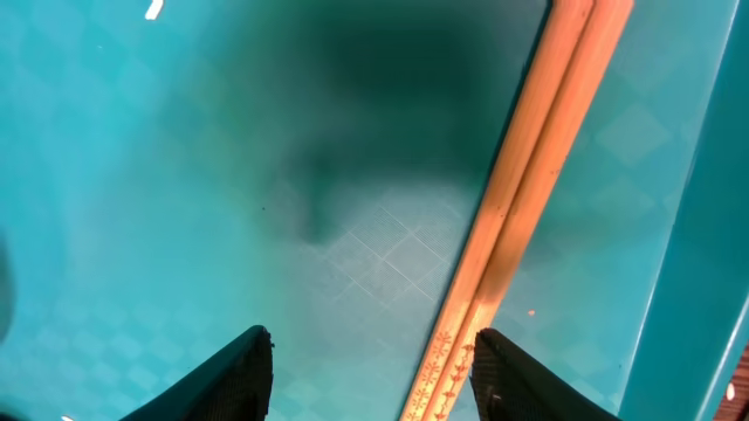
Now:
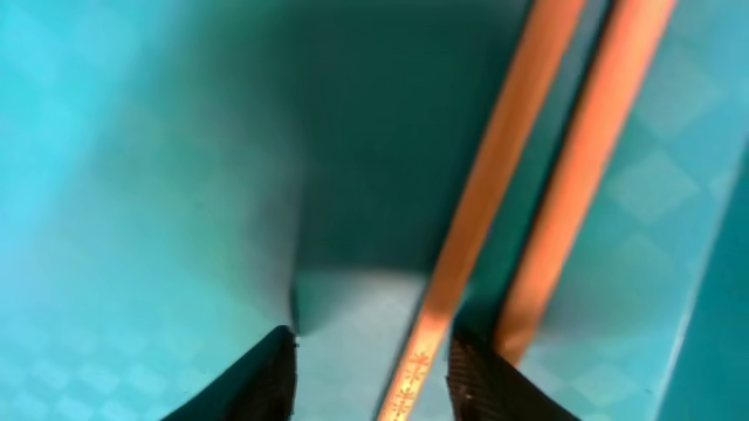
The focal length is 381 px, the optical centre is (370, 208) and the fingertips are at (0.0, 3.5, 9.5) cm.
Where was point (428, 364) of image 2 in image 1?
[451, 343]
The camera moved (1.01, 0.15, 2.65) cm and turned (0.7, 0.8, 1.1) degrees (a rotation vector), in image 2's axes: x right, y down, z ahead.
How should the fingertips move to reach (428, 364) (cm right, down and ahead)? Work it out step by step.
Match in image 1: (451, 343)
Lens distortion: small
With the camera's turn undone = (451, 343) rotated by (-0.7, -0.8, -1.1) degrees = (448, 346)
Parallax in x = 448 - 428 = 20 px
Pixels from centre = 448 - 370 = 78 px
Depth = (focal length * move right - pixels from centre * move ahead) / parallax = (381 * 1.01 - 78 * 2.65) / 20 = (384.81 - 206.7) / 20 = 178.11 / 20 = 8.9 cm
Right of the camera = (x - centre x) * depth / focal length = (428 - 370) * 8.9 / 381 = 1.4 cm
Down from the camera = (y - centre y) * depth / focal length = (364 - 208) * 8.9 / 381 = 3.6 cm
Offset = (right, down, depth) - fingertips = (1.4, 3.6, 8.9) - (0.0, 3.5, 9.5) = (1.4, 0.1, -0.6) cm
Between the fingers? yes
